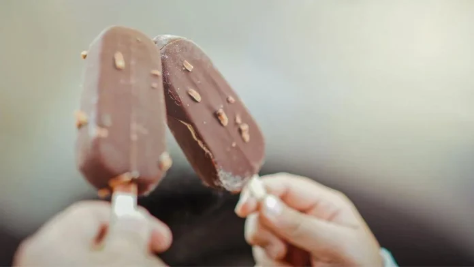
The Euclidean distance from the popsicle stick at (124, 201) to the ice cream bar at (122, 112) measures 5.0 centimetres.
The distance from the camera to the ice cream bar at (122, 112) is 29.5 centimetres.
A grasp on the ice cream bar at (122, 112) requires a jaw opening of about 4.9 centimetres.
In reality, the popsicle stick at (124, 201) is 1.4 centimetres wide.
From the lens, the popsicle stick at (124, 201) is about 30.1 centimetres away.
